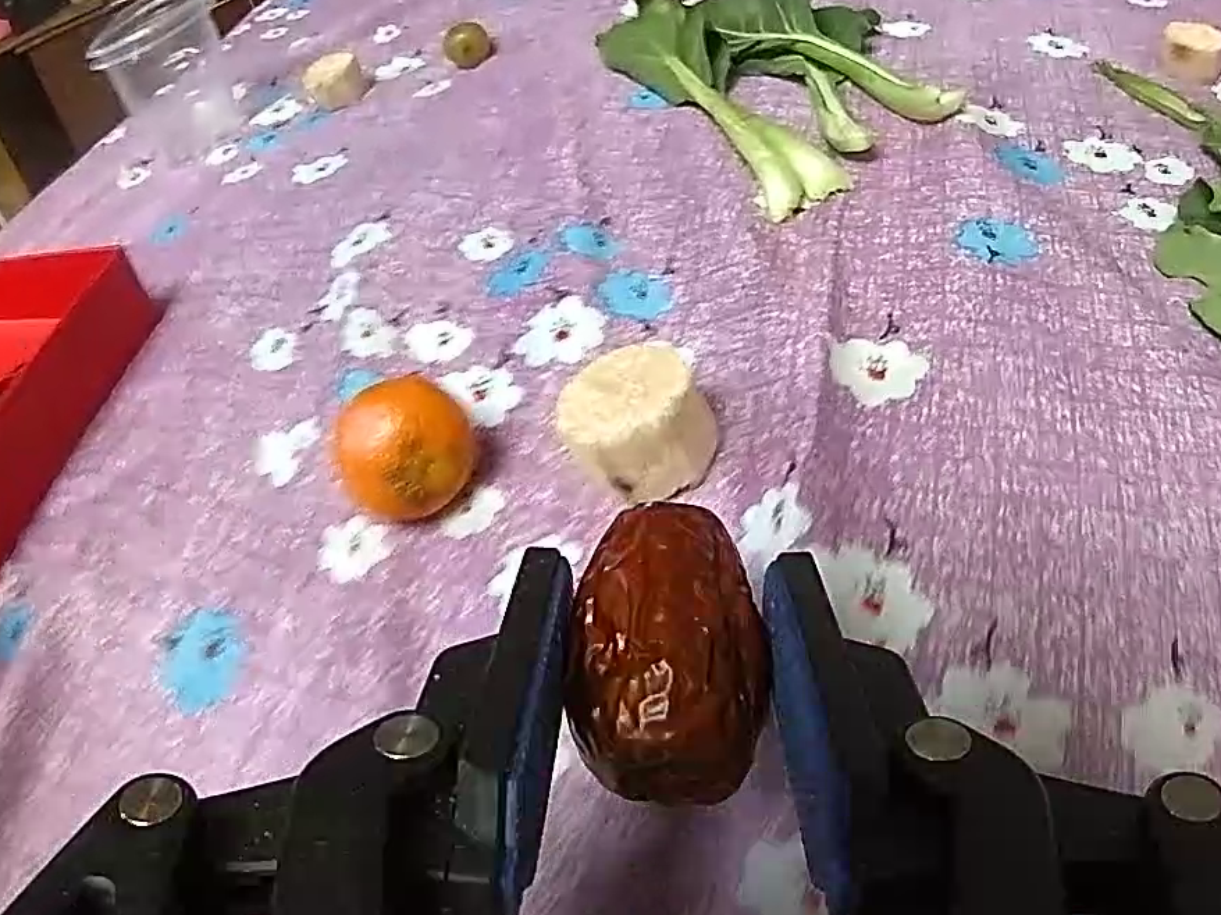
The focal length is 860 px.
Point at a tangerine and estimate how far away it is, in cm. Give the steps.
Position in the image: (403, 444)
Endpoints: (373, 385), (438, 515)
Apparent size = √((438 − 373)² + (515 − 385)²) = 145 px
Actual size ≈ 3.3 cm
Depth = focal length × actual size / apparent size = 860 × 3.3 / 145 = 19.6 cm
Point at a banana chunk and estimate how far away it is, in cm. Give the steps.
Position in the image: (637, 437)
Endpoints: (571, 456), (704, 395)
Apparent size = √((704 − 571)² + (456 − 395)²) = 146 px
Actual size ≈ 3.1 cm
Depth = focal length × actual size / apparent size = 860 × 3.1 / 146 = 18.3 cm
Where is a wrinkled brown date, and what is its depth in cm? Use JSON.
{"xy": [664, 651], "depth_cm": 10.1}
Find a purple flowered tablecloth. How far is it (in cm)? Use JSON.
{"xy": [1021, 505], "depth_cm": 16.7}
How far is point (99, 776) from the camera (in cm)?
15.0
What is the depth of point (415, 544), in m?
0.189
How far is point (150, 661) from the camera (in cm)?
17.4
